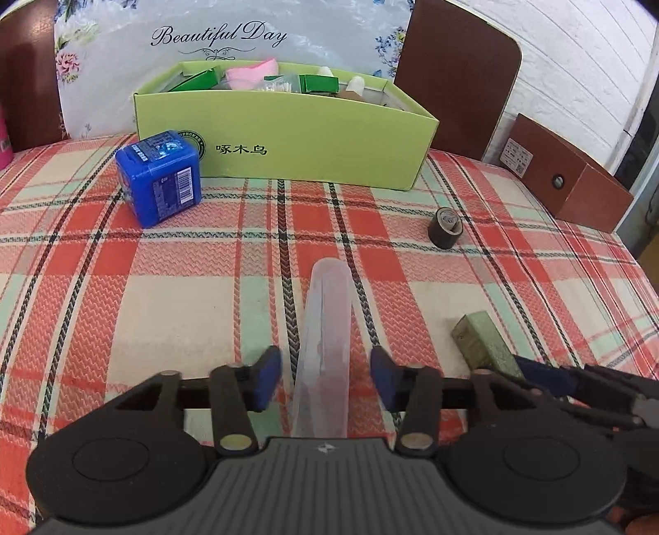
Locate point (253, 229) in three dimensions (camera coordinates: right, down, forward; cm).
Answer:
(-5.5, -3.8, 23.2)

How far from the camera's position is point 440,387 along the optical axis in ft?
0.28

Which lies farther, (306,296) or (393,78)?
(393,78)

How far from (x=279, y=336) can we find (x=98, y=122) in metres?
0.42

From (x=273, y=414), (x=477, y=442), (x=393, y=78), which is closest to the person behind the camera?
(x=477, y=442)

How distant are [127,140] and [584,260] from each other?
657 millimetres

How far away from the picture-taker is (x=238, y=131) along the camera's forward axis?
0.24 meters

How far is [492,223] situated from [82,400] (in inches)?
16.23

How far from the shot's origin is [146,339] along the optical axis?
15.7 cm

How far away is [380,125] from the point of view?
25.0 cm

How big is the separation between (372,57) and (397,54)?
37 millimetres

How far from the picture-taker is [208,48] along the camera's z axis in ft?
0.93

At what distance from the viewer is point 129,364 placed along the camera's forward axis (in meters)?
0.14

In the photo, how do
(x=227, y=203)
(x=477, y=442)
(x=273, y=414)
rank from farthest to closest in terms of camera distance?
(x=227, y=203)
(x=273, y=414)
(x=477, y=442)

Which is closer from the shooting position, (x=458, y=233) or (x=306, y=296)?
(x=306, y=296)

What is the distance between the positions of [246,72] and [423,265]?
0.946 feet

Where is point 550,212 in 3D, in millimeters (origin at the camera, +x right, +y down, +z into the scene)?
(364, -106, 387)

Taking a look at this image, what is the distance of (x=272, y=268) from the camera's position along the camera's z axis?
0.21m

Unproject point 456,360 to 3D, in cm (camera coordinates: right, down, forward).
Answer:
(9.0, 5.6, 19.1)

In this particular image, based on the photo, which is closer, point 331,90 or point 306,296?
point 306,296

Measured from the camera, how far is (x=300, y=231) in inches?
9.51

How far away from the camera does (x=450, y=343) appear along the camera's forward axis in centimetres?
20.0

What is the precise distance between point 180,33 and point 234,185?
23.6 cm
